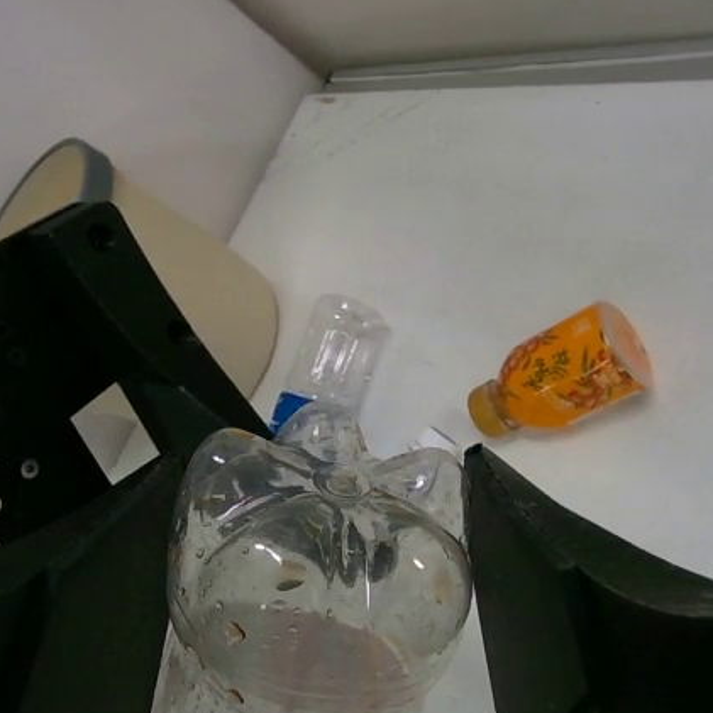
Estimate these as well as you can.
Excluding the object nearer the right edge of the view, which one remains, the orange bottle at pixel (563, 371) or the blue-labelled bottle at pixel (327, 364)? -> The blue-labelled bottle.
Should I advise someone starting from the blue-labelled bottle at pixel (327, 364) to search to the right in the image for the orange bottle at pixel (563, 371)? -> Yes.
